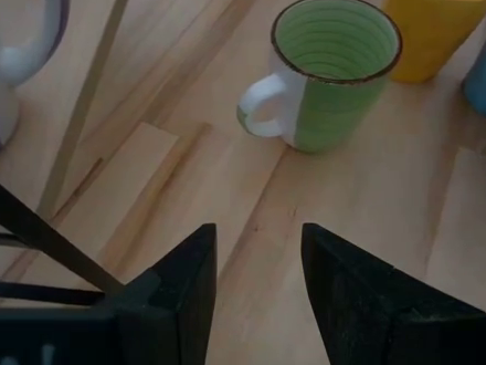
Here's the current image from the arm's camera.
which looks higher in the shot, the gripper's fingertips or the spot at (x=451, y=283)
the gripper's fingertips

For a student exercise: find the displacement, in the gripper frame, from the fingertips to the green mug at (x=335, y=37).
right by 2.7 inches, up by 2.6 inches, forward by 7.8 inches

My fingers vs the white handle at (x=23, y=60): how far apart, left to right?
left by 3.4 inches

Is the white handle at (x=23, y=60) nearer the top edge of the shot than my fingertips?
yes

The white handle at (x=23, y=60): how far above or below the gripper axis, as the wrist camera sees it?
up by 2.0 inches

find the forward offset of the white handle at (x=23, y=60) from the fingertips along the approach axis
1.6 inches

